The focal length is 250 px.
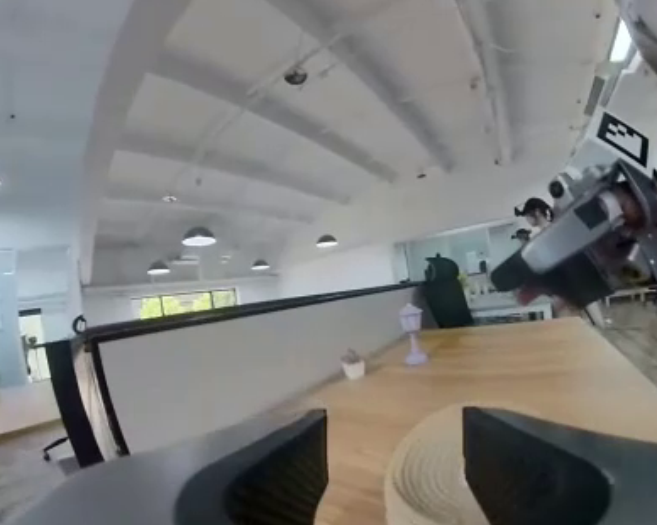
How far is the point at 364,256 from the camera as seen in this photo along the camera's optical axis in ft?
19.31

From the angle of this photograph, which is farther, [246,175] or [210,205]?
[210,205]

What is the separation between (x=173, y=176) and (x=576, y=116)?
7227 mm

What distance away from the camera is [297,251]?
6516mm

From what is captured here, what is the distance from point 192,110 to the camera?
3.37m

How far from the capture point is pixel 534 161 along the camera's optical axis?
171.75 inches

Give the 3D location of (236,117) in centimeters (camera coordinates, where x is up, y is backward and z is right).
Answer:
(209.0, -361.2, -140.9)

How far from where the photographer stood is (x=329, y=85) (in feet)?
10.58

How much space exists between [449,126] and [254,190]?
4125 mm

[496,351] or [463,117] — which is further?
[463,117]

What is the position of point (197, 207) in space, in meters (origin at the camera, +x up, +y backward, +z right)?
(1.189, -5.509, -2.826)

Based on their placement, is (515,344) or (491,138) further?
(491,138)

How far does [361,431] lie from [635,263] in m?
0.47

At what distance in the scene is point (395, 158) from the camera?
5241mm

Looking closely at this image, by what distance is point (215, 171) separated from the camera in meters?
4.76

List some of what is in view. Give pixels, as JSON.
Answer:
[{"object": "box", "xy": [439, 502]}]

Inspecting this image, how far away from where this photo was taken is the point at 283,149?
4.66 m

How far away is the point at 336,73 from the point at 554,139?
4.29 m
